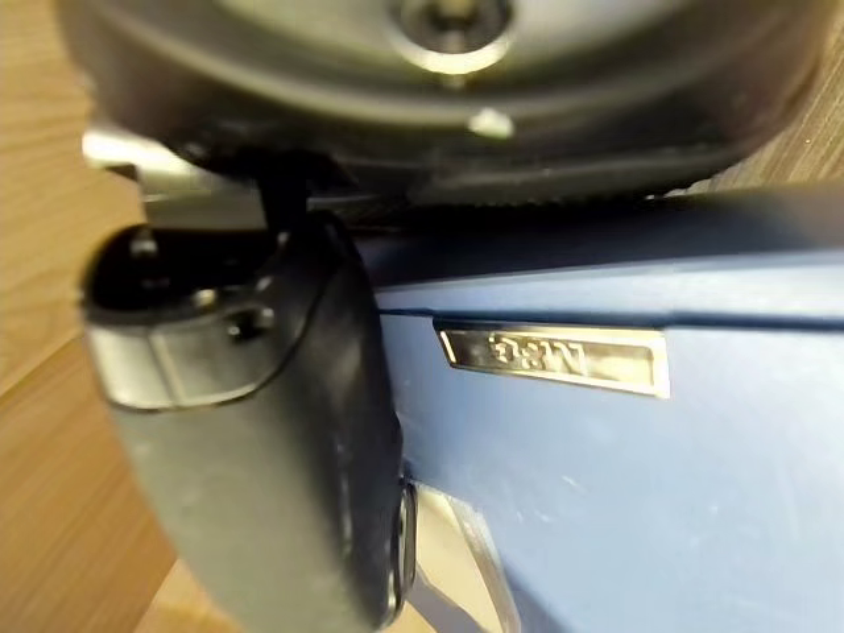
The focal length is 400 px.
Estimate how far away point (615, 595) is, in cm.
9.5
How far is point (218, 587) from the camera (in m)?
0.07
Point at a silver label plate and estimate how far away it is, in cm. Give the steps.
Position in the image: (616, 359)
Endpoints: (438, 332), (667, 365)
Size in pixels = sqrt((667 - 438)^2 + (365 - 332)^2) = 231 px
True size: about 3.8 cm
Distance from the camera = focal length * true size / size in pixels = 400 * 3.8 / 231 = 6.6 cm
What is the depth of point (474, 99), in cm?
4.9
